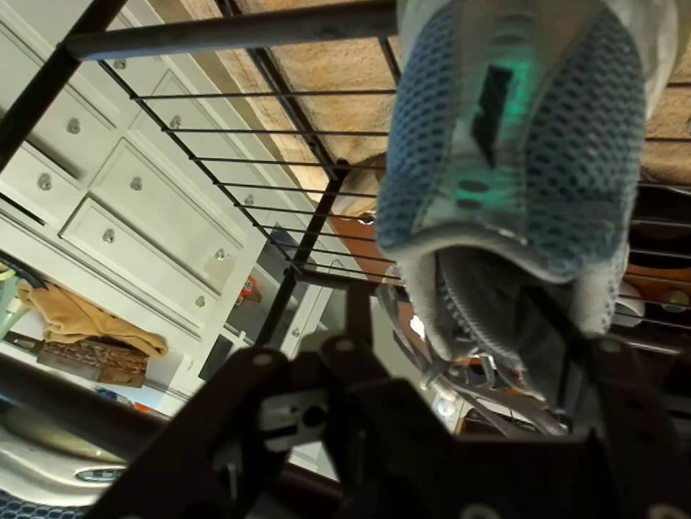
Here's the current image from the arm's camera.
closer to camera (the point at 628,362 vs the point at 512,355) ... point at 628,362
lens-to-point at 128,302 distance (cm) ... 170
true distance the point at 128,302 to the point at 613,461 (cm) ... 178
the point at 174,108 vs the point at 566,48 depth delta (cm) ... 165
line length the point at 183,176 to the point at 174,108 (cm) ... 23
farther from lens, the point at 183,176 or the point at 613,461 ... point at 183,176
